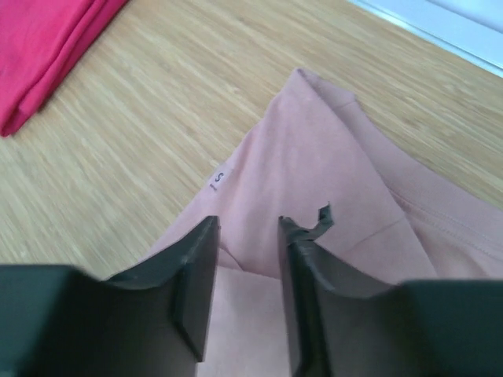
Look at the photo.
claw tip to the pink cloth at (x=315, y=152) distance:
6.9 centimetres
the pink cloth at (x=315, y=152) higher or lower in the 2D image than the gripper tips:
higher
